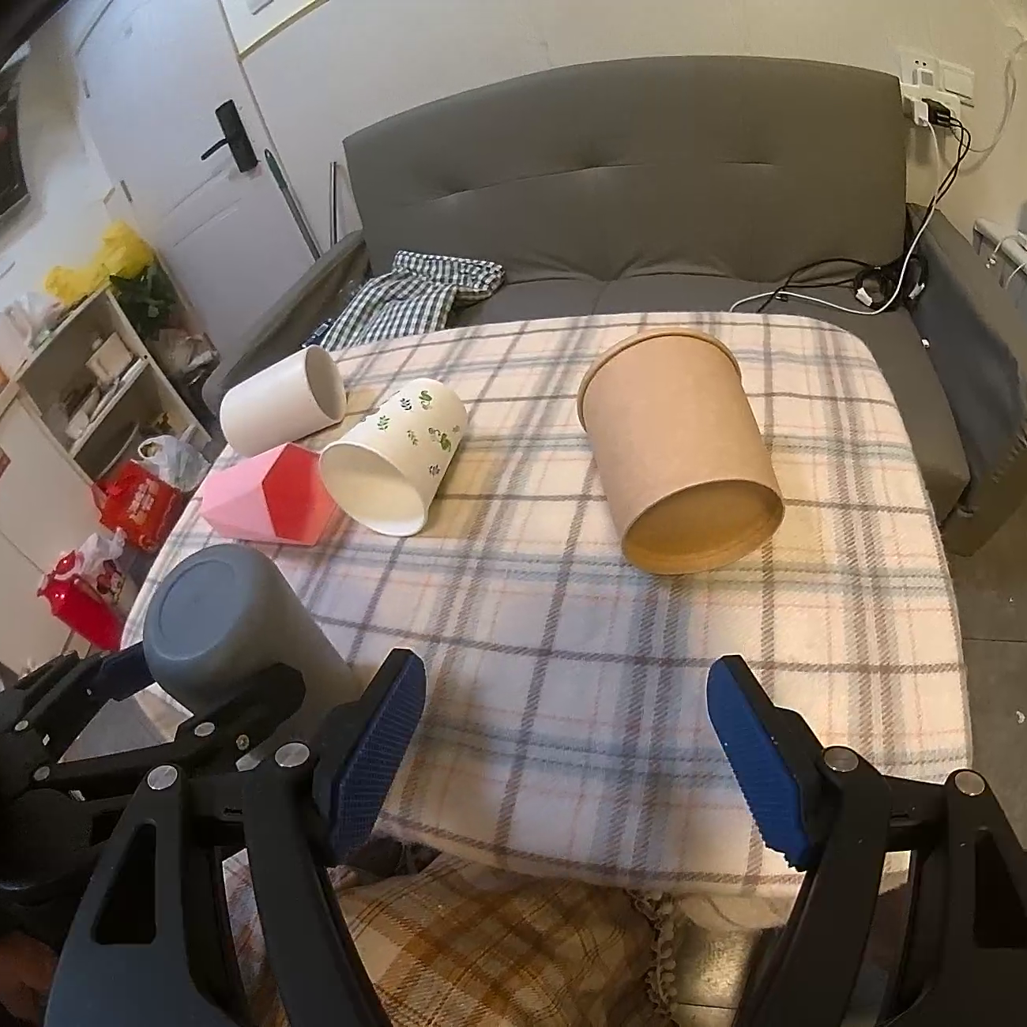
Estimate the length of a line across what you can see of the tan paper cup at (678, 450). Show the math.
True size ≈ 11.5 cm
Edges: (641, 334), (716, 566)
Size in the image = sqrt((716 - 641)^2 + (566 - 334)^2) = 244 px
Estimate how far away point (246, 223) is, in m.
1.051
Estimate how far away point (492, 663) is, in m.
0.222
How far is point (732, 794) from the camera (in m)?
0.165
